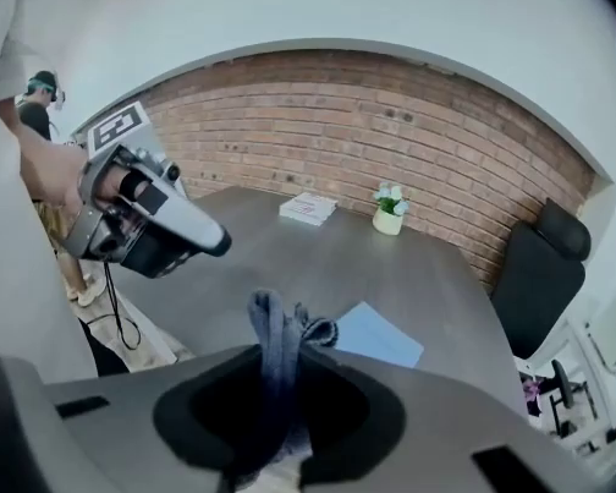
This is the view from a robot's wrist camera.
Q1. How far does pixel (232, 107) lie from the point of view of this shot (centimeters)? Answer in a sentence.
A1. Pixel (232, 107) is at a depth of 78.0 cm.

Q2. which one is more distant pixel (280, 313) or pixel (334, 255)
Answer in a sentence.
A2. Measured from the camera, the farther of pixel (280, 313) and pixel (334, 255) is pixel (334, 255).

Q3. Do you think pixel (183, 324) or pixel (323, 365) is closer to the camera? Answer in a sentence.
A3. Pixel (183, 324) and pixel (323, 365) differ in depth, and the closer of them is pixel (323, 365).

Q4. distance camera pixel (225, 132)
(in centimeters) Answer in a sentence.
A4. Looking through the camera, pixel (225, 132) is about 85.7 cm away.

Q5. Depth reading at pixel (263, 184) (centimeters)? Answer in a sentence.
A5. The camera's distance to pixel (263, 184) comes out to 93.5 cm.

